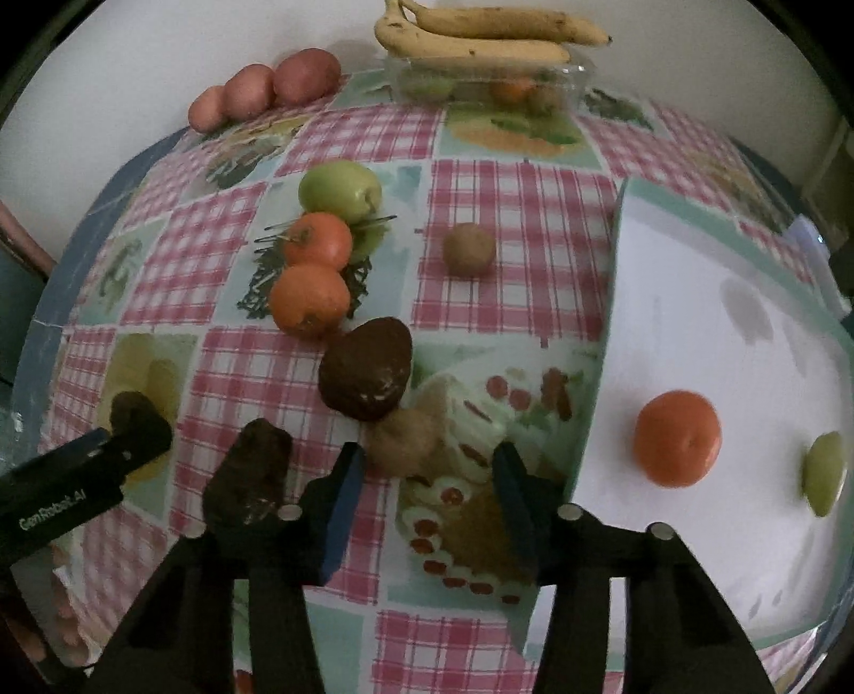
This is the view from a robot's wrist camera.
- Before I do anything, I need to know how wide the small brown kiwi at (x=467, y=246) is. (Unit: cm) Answer in JSON.
- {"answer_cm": 2.5}
- depth from camera for the green apple at (x=345, y=189)
(Unit: cm) Answer in JSON.
- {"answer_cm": 14.7}
- Camera distance of the small brown kiwi at (x=467, y=246)? (Unit: cm) Answer in JSON.
- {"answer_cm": 14.0}
